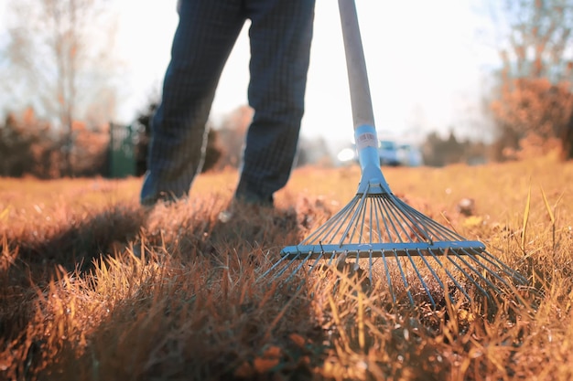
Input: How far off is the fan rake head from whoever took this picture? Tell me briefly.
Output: The camera is 122 cm from the fan rake head.
